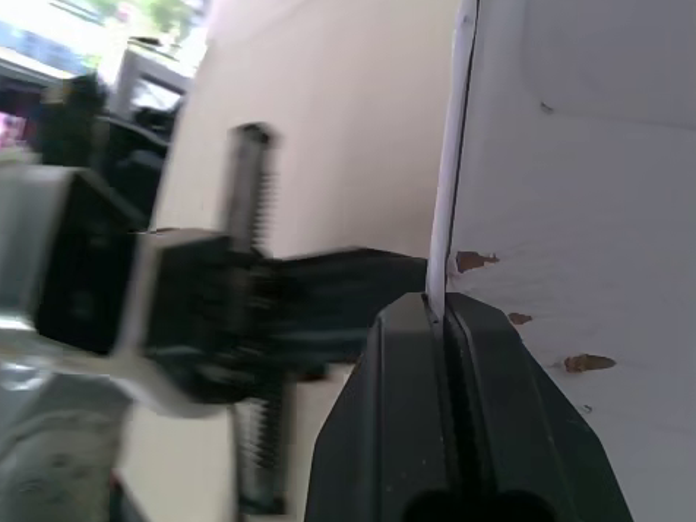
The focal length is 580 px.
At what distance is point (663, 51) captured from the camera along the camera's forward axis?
0.378 feet

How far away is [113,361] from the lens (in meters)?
0.153

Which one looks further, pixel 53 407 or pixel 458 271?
pixel 53 407

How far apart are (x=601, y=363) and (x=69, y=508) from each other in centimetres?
23.6

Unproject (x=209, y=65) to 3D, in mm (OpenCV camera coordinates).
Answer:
(-156, -222, 661)

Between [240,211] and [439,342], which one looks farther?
[240,211]

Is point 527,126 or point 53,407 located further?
point 53,407

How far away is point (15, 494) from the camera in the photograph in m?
0.225

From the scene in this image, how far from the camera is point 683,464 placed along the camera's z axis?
3.93 inches

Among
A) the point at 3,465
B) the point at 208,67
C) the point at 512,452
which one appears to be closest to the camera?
the point at 512,452

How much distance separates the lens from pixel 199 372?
16.4cm

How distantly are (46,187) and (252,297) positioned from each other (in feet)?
0.190

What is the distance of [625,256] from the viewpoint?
10.7 cm

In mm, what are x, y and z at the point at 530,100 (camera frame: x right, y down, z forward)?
(36, -32, 113)

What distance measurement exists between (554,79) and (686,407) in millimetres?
68

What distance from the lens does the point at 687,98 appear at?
0.113 m

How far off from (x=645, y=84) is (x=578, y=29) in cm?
1.8

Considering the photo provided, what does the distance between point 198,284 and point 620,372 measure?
0.108 metres

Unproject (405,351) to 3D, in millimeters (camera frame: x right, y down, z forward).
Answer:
(7, 11, 73)

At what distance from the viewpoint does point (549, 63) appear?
115 millimetres

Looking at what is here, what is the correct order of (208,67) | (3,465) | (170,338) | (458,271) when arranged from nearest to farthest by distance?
(458,271), (170,338), (3,465), (208,67)

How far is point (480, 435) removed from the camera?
0.063 m

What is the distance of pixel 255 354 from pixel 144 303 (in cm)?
3.3
